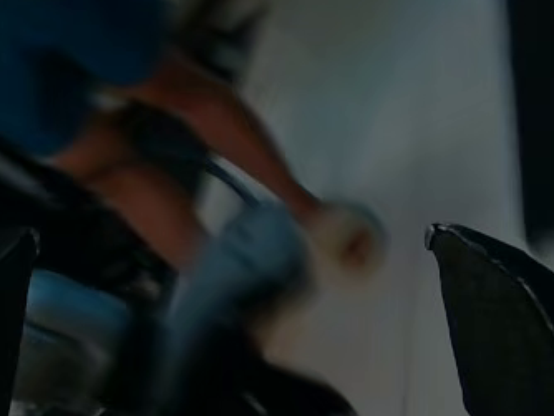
> how about point (63, 314), is it farther than 200mm from the camera
yes
> Tell which is farther away: point (511, 330) or point (130, 347).
point (130, 347)
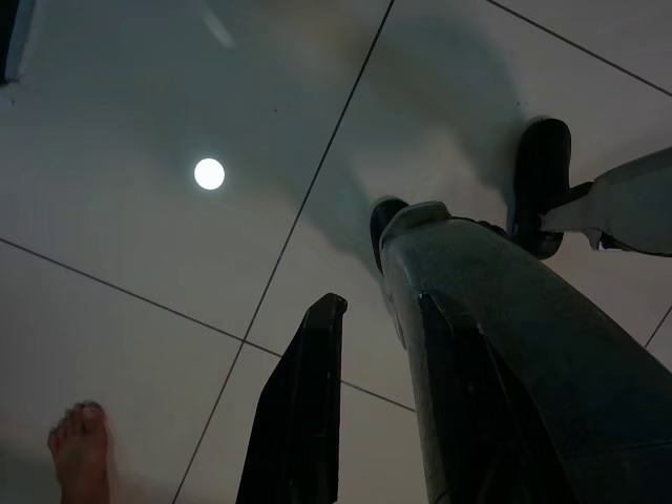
> how about point (56, 447), is it farther than 1000mm from the camera
no
> Tell which is farther away: point (485, 280) or point (460, 57).
point (460, 57)
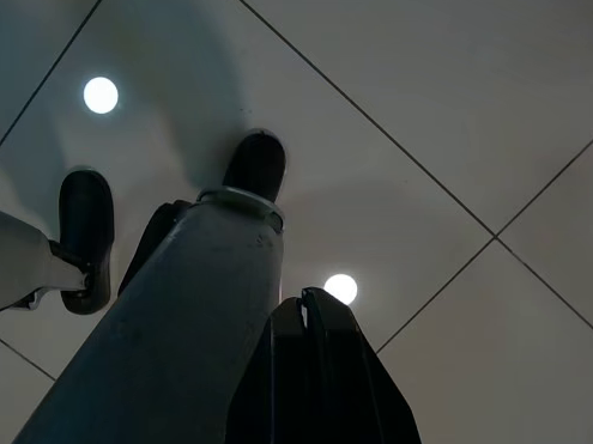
> how about point (102, 208), is it farther than 900mm from the camera
no
